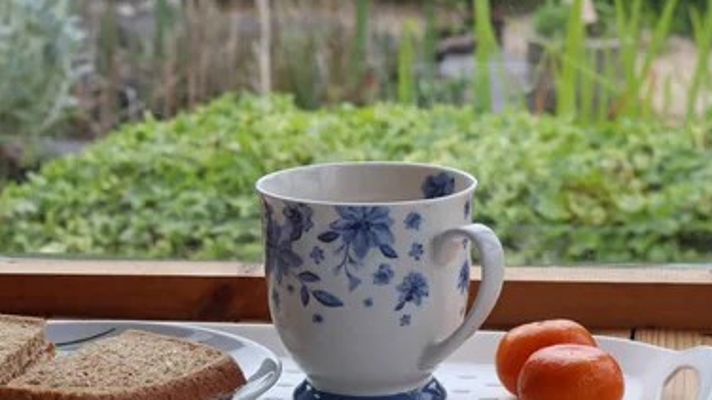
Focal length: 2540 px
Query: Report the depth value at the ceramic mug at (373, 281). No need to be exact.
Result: 4 feet
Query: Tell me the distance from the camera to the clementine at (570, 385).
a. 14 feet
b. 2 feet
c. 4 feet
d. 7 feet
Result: c
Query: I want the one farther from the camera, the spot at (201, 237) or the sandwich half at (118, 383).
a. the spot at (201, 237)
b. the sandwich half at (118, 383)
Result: a
